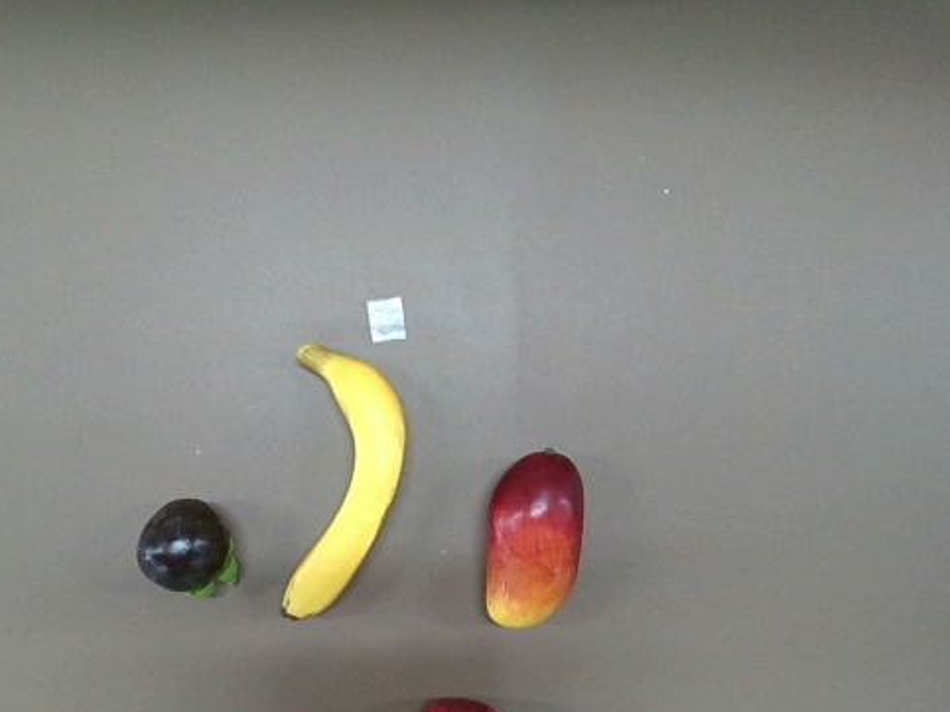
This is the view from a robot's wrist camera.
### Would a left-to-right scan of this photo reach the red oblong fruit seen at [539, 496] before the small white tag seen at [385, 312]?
No

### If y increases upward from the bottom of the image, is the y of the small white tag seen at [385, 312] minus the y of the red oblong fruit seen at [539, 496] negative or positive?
Positive

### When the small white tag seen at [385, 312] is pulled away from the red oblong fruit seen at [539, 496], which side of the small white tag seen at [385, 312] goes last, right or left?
Right

